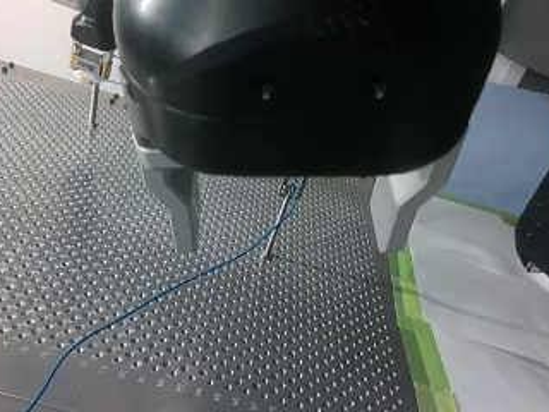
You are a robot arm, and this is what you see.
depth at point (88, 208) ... 29in.
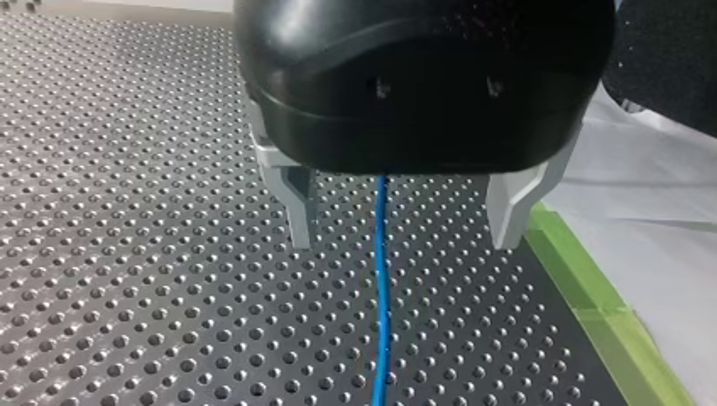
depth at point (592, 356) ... 14in.
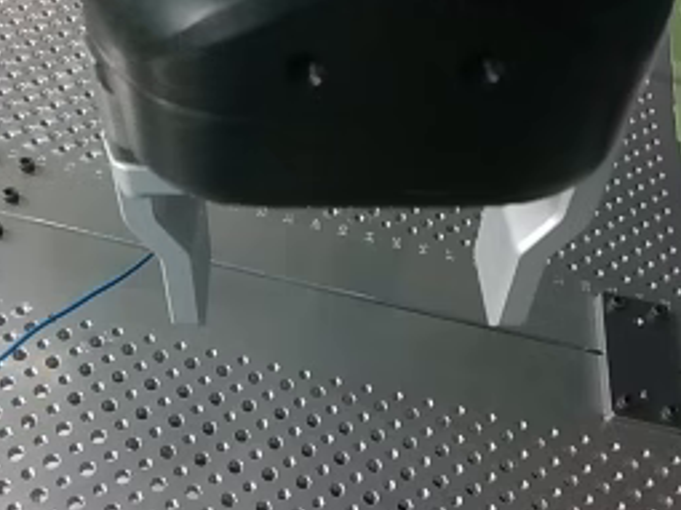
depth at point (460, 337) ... 22in.
